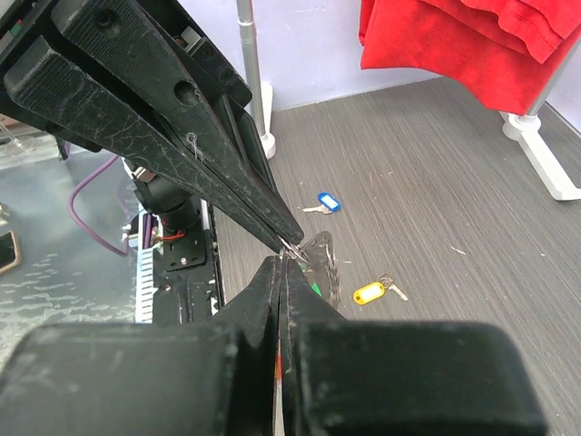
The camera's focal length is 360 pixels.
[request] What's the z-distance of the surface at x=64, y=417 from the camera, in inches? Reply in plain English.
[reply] The camera is separated from the surface at x=64, y=417 by 1.2 inches.
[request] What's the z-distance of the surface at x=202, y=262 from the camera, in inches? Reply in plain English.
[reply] The camera is separated from the surface at x=202, y=262 by 22.9 inches.
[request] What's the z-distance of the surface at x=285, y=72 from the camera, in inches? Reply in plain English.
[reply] The camera is separated from the surface at x=285, y=72 by 30.8 inches.
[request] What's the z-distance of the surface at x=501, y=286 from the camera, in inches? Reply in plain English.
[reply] The camera is separated from the surface at x=501, y=286 by 20.3 inches.
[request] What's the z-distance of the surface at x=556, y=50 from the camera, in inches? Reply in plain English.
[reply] The camera is separated from the surface at x=556, y=50 by 17.8 inches.
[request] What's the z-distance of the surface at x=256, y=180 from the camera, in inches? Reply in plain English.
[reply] The camera is separated from the surface at x=256, y=180 by 6.2 inches.
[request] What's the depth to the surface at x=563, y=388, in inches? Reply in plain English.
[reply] The estimated depth of the surface at x=563, y=388 from the camera is 17.2 inches.
